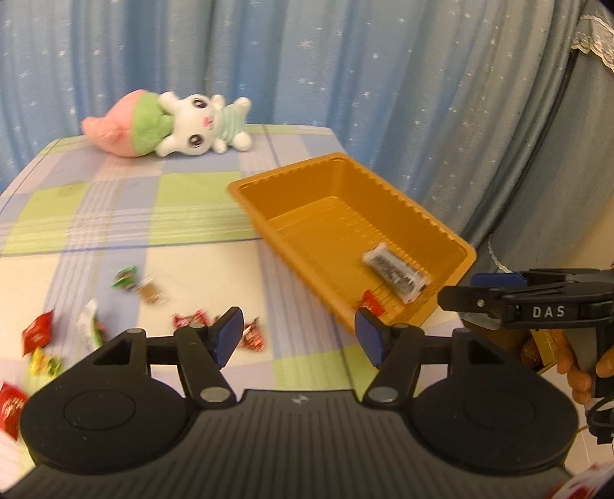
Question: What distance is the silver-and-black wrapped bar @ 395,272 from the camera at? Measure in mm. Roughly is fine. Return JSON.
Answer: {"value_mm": 343}

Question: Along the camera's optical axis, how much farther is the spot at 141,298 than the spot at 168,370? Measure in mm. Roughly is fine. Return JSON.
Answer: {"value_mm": 54}

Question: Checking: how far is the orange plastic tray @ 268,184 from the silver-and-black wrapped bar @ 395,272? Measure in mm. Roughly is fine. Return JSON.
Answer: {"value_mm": 202}

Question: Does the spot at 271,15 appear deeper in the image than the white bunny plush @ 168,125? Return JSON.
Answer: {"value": true}

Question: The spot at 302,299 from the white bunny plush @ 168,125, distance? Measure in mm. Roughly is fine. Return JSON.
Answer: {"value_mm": 405}

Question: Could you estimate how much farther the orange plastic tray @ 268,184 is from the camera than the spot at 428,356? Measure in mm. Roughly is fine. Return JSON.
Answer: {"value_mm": 296}

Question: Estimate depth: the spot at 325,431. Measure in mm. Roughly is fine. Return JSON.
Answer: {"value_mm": 49}

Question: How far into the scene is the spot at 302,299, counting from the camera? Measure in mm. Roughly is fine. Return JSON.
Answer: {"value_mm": 327}

